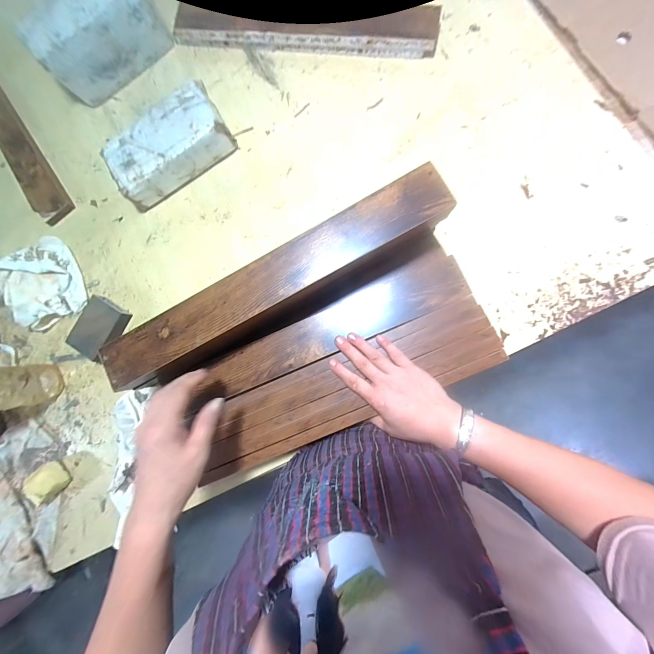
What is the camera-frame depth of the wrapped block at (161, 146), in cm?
48.1
